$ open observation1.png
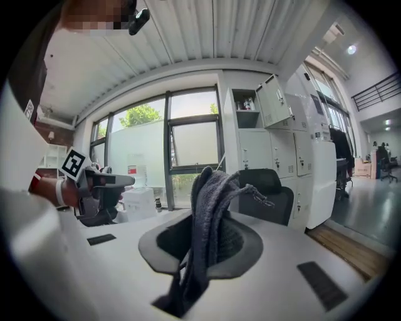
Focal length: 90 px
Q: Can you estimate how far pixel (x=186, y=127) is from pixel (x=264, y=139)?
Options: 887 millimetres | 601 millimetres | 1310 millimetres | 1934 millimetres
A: 1310 millimetres
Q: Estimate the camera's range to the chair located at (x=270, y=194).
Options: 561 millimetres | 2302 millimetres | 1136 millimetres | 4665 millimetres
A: 561 millimetres
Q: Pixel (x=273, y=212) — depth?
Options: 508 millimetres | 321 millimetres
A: 508 millimetres
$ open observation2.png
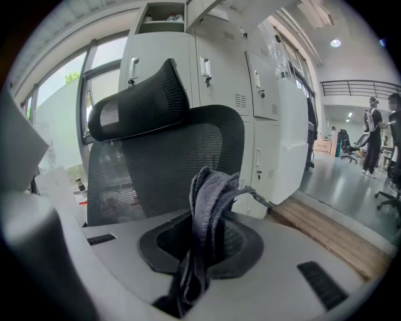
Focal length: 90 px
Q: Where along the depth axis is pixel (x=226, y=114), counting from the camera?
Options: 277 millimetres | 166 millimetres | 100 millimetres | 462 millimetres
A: 166 millimetres
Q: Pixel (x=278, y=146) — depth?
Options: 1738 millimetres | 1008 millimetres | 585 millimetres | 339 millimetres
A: 585 millimetres
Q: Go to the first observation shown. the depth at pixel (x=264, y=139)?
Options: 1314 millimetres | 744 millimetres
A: 744 millimetres
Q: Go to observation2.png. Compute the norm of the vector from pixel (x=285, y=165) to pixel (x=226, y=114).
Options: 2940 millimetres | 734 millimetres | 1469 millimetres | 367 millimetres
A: 734 millimetres
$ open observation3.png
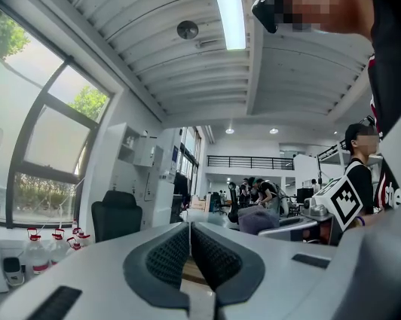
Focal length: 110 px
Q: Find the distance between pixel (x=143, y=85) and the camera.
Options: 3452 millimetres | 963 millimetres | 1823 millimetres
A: 1823 millimetres
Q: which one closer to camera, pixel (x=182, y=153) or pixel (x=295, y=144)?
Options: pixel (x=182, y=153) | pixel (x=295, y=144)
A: pixel (x=182, y=153)
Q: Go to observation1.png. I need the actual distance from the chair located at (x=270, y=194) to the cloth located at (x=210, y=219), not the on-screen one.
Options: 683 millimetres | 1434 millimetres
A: 683 millimetres
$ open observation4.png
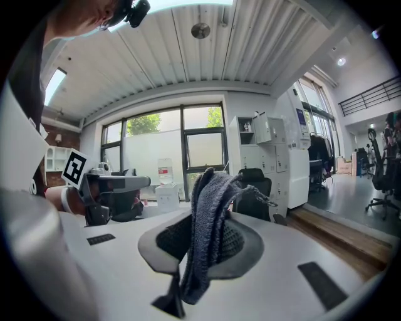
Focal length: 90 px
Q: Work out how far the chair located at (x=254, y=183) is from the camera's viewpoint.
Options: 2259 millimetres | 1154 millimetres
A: 1154 millimetres
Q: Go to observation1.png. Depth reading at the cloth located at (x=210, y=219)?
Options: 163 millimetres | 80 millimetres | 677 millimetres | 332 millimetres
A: 80 millimetres
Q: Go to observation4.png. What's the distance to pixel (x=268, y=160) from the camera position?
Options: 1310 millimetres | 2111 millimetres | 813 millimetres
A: 1310 millimetres
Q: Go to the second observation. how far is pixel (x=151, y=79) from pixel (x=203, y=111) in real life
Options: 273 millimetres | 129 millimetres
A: 129 millimetres
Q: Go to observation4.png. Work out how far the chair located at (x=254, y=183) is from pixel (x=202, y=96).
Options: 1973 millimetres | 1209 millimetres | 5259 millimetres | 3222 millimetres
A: 1973 millimetres
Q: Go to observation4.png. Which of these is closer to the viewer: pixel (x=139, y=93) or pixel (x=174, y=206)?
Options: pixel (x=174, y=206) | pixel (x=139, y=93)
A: pixel (x=174, y=206)
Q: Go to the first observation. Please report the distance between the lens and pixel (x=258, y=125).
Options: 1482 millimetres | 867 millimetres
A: 867 millimetres
